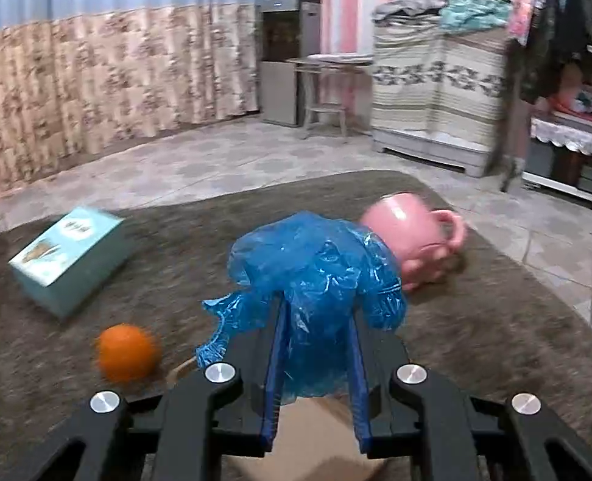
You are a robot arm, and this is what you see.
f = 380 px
- How much farther off is the whole orange located at x=127, y=351 than the crumpled blue plastic bag located at x=315, y=285?
- approximately 11.8 cm
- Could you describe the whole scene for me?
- A black gripper reaches in from the bottom of the view toward a crumpled blue plastic bag, with a flat tan object beneath it. A light blue box and an orange round object are on the left, and a pink mug is behind the bag on the right. In the background there are floral curtains, a tiled floor and some furniture draped with cloth.
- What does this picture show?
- A black two-fingered gripper is at a crumpled blue plastic bag, with a few other objects lying around it in a room.
- Where along the depth axis is the pink mug located at x=412, y=243, counting from the camera?
- approximately 30.7 cm
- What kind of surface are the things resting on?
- They are on a dark brownish-grey, carpet-like surface.
